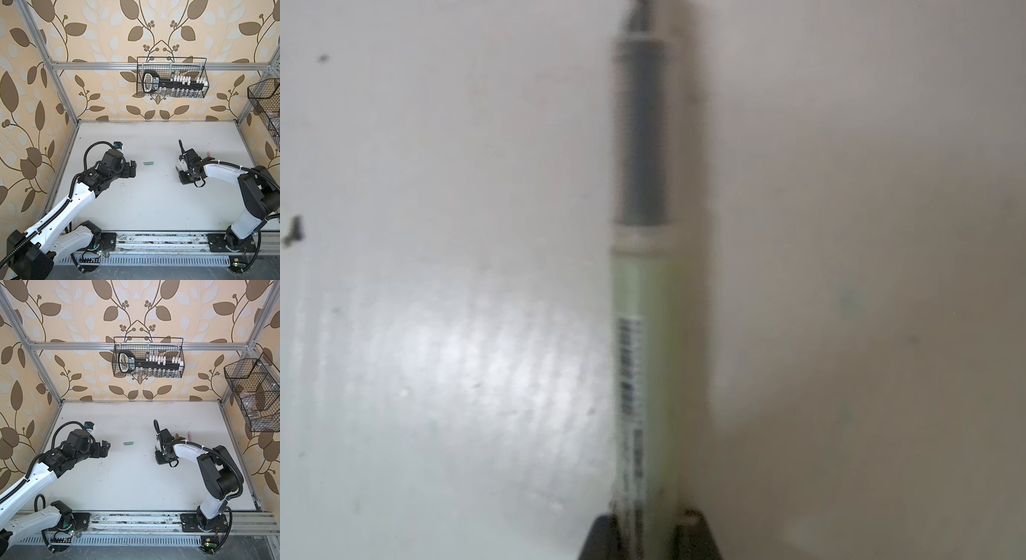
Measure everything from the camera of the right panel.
the green pen seen at (x=647, y=367) in-plane TCP correction: Right 0.001 metres / up 0.035 metres
gripper advance to level with the green pen seen at (x=647, y=367): 0.005 metres
